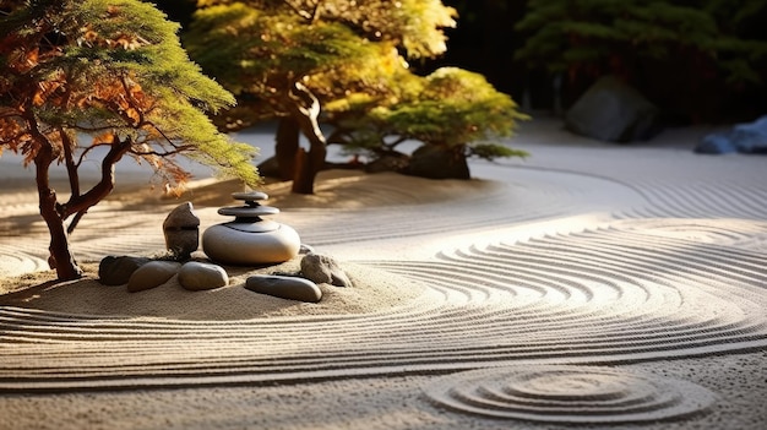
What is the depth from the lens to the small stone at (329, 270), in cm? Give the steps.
Edges: (299, 271), (350, 278)
Real span across the view ~ 27.1 cm
Apparent span = sqrt((350 - 299)**2 + (278 - 271)**2) = 51 px
Focal length ~ 1120 px
Distance from the camera = focal length * real span / apparent span = 1120 * 27.1 / 51 = 595.1 cm
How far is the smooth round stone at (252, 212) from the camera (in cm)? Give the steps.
Edges: (217, 211), (279, 211)
Real span across the view ~ 35.5 cm
Apparent span = 279 - 217 = 62 px
Distance from the camera = focal length * real span / apparent span = 1120 * 35.5 / 62 = 641.3 cm
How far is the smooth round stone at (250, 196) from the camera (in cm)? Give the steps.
Edges: (232, 197), (268, 195)
Real span across the view ~ 20.5 cm
Apparent span = sqrt((268 - 232)**2 + (197 - 195)**2) = 36 px
Distance from the camera = focal length * real span / apparent span = 1120 * 20.5 / 36 = 637.8 cm
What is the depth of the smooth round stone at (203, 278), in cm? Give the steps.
Edges: (177, 277), (228, 277)
Real span across the view ~ 26.5 cm
Apparent span = 228 - 177 = 51 px
Distance from the camera = focal length * real span / apparent span = 1120 * 26.5 / 51 = 582.0 cm
